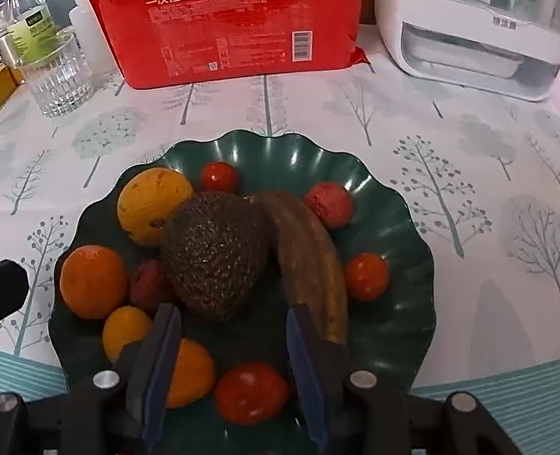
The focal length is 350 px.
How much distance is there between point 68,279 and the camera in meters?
0.177

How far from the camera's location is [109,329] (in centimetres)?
17.2

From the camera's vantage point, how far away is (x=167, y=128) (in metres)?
0.322

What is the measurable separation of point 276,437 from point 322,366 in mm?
97

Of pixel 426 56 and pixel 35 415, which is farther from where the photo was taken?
pixel 426 56

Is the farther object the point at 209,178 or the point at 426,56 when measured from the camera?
the point at 426,56

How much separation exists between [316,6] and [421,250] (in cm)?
25.7

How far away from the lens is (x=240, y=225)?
0.181 m

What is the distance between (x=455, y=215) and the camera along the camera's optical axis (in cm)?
25.2

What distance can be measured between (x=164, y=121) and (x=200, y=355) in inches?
9.89

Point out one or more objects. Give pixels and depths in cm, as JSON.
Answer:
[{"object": "green plate", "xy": [396, 315], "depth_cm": 18.9}, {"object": "red tomato", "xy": [251, 393], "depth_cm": 15.5}]

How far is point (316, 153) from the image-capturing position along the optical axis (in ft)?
0.849

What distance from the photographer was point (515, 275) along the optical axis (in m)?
0.219

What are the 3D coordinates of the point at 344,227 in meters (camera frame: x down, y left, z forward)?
(0.000, -0.043, 0.231)

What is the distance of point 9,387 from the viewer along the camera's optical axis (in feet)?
0.558

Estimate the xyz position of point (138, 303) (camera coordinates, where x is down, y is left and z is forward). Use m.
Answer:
(0.045, 0.080, 0.185)

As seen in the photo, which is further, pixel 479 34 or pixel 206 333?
pixel 479 34
